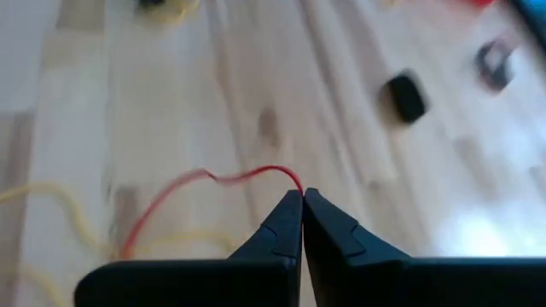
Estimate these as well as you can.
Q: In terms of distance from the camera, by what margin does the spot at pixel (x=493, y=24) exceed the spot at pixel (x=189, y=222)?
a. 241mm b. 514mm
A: a.
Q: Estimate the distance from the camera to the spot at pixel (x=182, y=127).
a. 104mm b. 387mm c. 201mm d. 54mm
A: c.
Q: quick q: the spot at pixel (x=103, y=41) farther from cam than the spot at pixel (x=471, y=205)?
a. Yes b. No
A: b.
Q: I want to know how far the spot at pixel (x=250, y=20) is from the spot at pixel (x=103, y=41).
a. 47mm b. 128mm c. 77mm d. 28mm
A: b.
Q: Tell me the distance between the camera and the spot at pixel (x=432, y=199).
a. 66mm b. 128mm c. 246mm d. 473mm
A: c.
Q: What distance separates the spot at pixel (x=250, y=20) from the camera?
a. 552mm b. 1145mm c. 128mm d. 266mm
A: d.
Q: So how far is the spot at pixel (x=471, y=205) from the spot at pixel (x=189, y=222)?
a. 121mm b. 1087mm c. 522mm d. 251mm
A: d.
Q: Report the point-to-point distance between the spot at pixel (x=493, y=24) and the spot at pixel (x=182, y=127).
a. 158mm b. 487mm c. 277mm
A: b.
